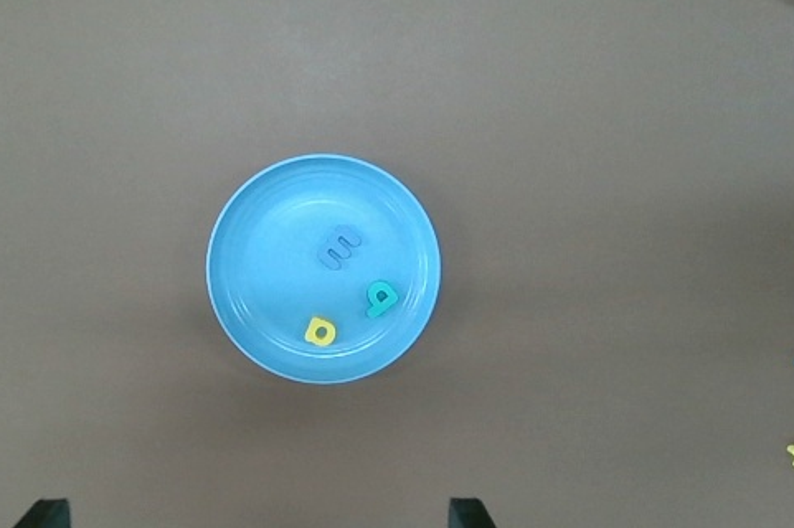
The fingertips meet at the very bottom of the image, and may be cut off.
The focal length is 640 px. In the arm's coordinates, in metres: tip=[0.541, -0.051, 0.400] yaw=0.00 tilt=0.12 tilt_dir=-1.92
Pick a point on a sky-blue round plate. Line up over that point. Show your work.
Sky-blue round plate: at (263, 223)
Going straight down, the gripper lands at: (308, 252)
Offset right in the picture ≈ -0.039 m
Offset up in the picture ≈ 0.026 m
Picture right, in the arm's axes = (cos(yaw), sin(yaw)) = (cos(0.00), sin(0.00)) = (1.000, 0.000)
Picture up, in the arm's axes = (-sin(yaw), cos(yaw)) = (0.000, 1.000)
Move = offset right · picture right + offset up · picture up = -0.039 · (1.000, 0.000) + 0.026 · (0.000, 1.000) = (-0.039, 0.026) m
New position = tip + move = (0.541, -0.051) + (-0.039, 0.026) = (0.502, -0.025) m
Length of the move = √((-0.039)² + 0.026²) = 0.047 m
Lined up already (within 0.02 m)? 0.047 ≥ 0.02, so no
